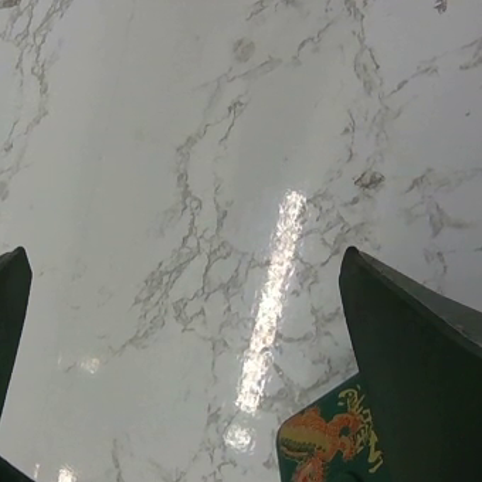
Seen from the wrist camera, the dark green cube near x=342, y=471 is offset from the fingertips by 5.4 cm right.
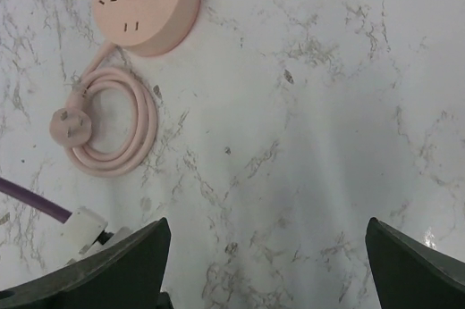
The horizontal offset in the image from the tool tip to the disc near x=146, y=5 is 10.6 cm left.
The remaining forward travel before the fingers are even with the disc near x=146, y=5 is 23.2 cm.
